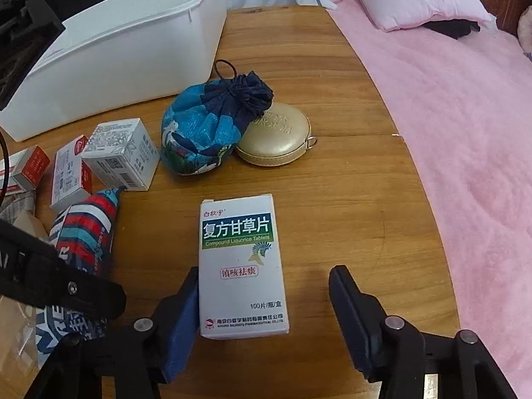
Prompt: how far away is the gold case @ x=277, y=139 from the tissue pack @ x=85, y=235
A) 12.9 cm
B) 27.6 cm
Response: A)

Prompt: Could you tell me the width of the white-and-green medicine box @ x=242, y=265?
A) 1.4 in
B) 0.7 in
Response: A)

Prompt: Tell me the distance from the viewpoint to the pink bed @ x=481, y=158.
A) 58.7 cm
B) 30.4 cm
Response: B)

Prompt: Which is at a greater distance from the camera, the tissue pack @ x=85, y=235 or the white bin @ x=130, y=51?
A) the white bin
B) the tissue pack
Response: A)

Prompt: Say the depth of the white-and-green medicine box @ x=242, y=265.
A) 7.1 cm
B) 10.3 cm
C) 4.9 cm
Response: B)

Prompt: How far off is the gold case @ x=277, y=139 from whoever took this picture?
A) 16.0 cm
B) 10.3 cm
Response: A)

